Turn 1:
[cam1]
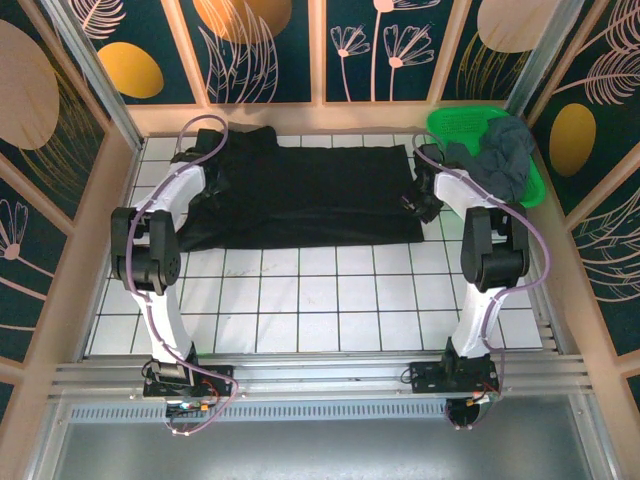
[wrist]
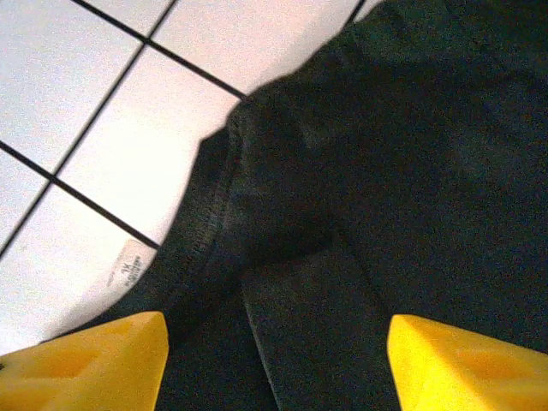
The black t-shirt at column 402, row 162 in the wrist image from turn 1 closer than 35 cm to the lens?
yes
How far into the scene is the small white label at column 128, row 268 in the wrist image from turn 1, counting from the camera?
Approximately 19.1 cm.
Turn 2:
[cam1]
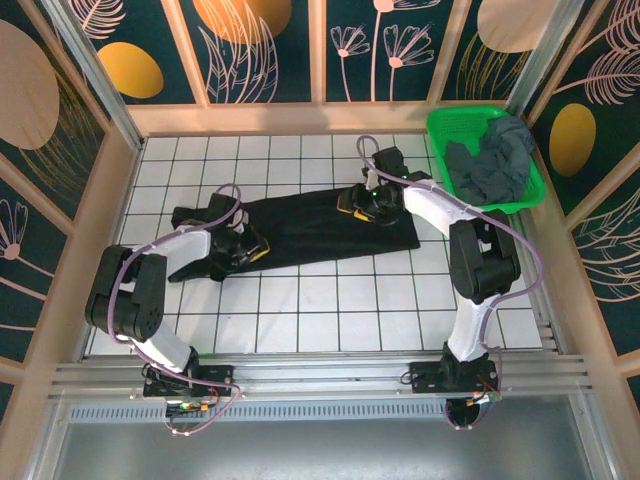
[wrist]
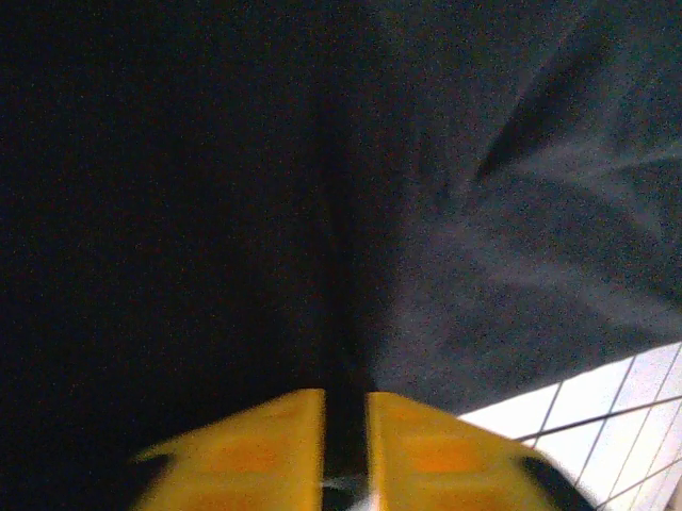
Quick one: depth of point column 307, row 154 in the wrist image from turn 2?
Close to 9.9 cm.
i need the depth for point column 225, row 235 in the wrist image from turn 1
18.5 cm from the camera.
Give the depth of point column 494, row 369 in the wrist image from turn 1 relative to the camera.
Point column 494, row 369 in the wrist image from turn 1 sits about 7.0 cm away.
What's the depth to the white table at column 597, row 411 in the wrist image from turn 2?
28.5 cm from the camera.
